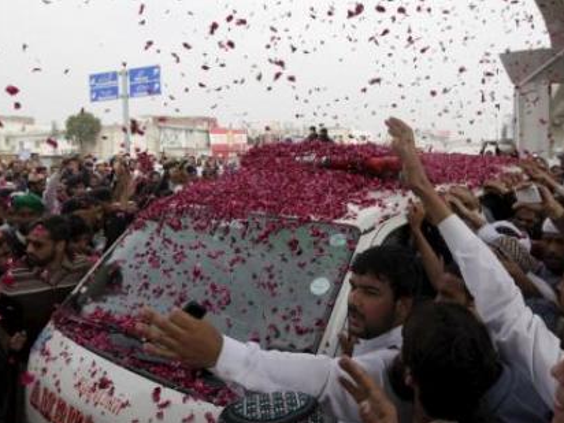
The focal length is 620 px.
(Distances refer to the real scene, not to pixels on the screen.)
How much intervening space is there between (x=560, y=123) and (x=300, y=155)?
7051 centimetres

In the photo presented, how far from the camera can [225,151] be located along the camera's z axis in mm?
39513

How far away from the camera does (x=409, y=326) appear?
6.94 feet

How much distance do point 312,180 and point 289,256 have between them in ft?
2.96

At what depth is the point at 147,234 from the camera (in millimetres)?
3843

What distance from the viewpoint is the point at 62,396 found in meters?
2.94

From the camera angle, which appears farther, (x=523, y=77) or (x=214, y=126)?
(x=214, y=126)

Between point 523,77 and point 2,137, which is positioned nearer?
point 523,77

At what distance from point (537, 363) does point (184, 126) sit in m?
45.6

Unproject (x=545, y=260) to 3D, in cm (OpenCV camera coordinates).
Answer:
(173, 32, 406)

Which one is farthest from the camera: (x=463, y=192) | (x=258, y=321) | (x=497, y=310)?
(x=463, y=192)

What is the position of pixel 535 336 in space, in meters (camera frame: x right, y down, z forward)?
(0.97, 0.47, 2.36)

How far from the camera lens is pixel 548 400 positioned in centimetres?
224

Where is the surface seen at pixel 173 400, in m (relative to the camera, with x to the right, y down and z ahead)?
(-0.45, 0.78, 2.61)

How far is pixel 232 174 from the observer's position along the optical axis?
4.63 m

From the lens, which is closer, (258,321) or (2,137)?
(258,321)

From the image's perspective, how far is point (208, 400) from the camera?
2.56 metres

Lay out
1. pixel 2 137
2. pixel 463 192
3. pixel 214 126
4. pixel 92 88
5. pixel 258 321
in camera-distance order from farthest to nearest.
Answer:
1. pixel 2 137
2. pixel 214 126
3. pixel 92 88
4. pixel 463 192
5. pixel 258 321

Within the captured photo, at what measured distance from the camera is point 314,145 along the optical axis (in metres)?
4.88

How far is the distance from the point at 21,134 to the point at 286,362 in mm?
82380

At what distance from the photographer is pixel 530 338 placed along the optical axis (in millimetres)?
2351

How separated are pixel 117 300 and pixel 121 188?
3870 mm

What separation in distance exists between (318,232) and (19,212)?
4.40 m
